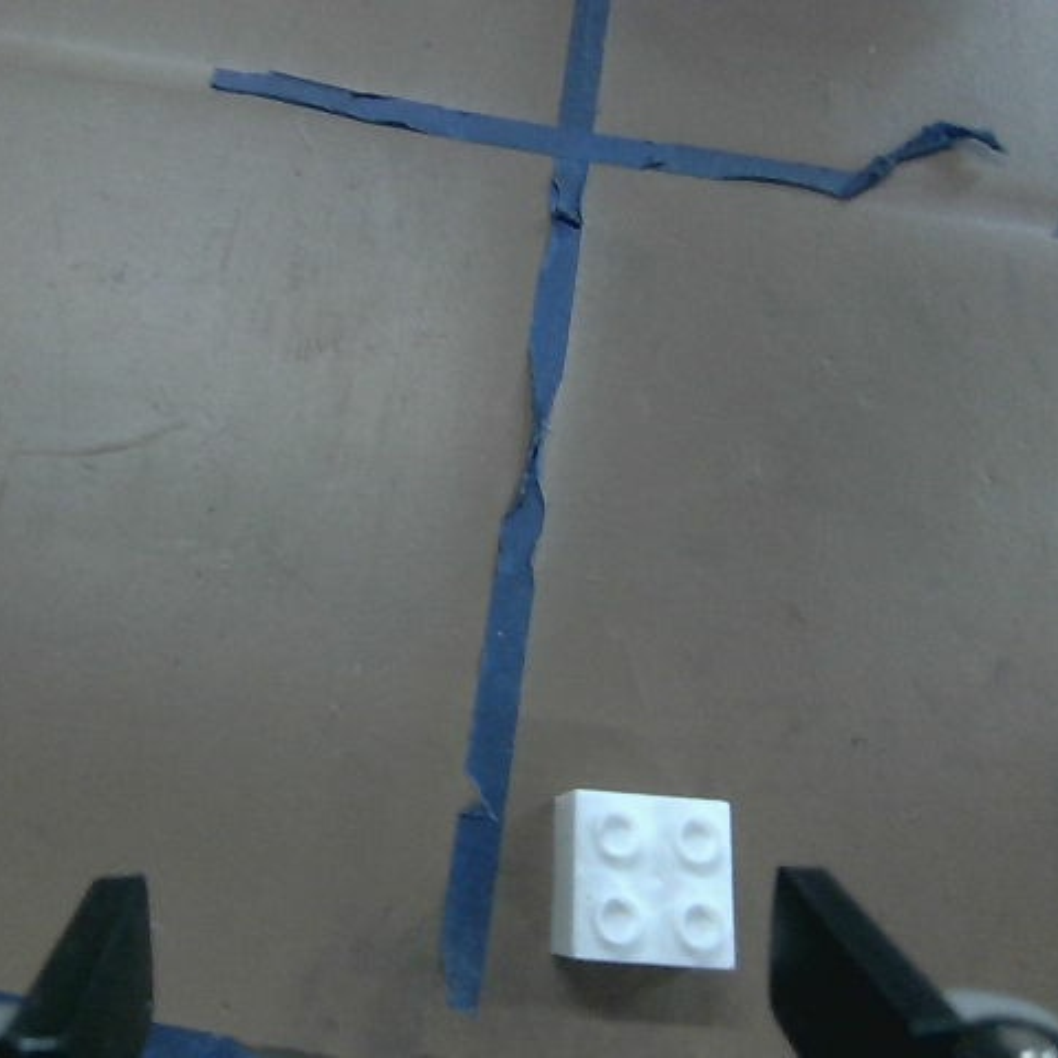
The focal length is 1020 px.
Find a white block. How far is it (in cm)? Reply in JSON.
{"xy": [642, 860], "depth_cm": 20.0}
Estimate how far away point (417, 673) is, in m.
0.232
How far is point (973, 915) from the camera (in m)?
0.217
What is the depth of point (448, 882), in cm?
21.6
